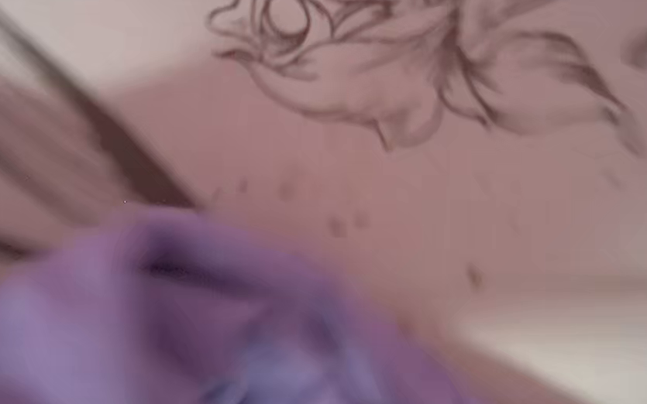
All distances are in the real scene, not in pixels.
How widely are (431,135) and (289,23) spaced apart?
3.3 cm

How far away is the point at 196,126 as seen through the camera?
0.340ft

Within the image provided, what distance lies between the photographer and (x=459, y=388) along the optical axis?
112mm

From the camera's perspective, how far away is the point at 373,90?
0.336 feet

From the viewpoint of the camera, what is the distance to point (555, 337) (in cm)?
11.5

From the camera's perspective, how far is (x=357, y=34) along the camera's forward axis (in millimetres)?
100

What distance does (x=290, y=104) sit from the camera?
0.103 metres

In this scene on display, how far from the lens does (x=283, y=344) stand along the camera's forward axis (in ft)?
0.339

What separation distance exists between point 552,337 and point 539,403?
0.60 inches

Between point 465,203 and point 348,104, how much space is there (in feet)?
0.097

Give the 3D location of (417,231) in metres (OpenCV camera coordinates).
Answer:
(0.018, 0.006, 0.109)

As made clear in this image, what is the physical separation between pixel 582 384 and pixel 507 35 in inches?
2.76

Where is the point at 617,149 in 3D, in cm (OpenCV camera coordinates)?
(5.4, -0.9, 10.6)

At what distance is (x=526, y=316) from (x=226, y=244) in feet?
0.210

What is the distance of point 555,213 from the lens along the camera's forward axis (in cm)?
10.9

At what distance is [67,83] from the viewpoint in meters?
0.101

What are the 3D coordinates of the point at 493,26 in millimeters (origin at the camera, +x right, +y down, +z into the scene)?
(29, -29, 100)

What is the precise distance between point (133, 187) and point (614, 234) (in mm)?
97
